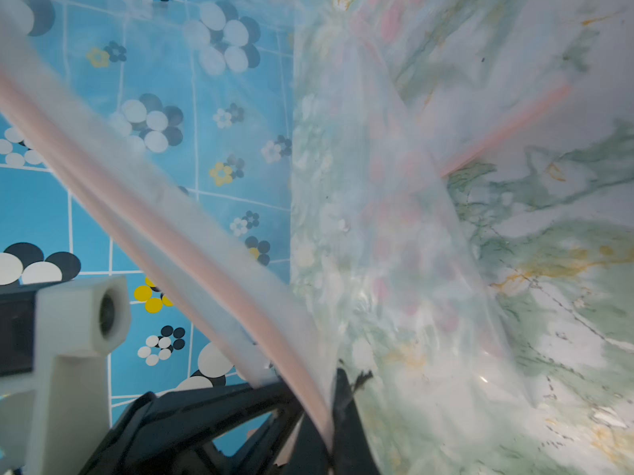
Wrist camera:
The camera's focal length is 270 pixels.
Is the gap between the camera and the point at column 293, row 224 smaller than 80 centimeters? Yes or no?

yes

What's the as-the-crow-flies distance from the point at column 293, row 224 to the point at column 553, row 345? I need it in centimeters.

40.7 centimeters

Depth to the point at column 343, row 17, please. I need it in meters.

0.361 meters

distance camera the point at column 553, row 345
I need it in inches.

6.1 inches

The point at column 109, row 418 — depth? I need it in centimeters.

13.6 centimeters

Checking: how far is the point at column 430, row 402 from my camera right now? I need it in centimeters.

23.0 centimeters

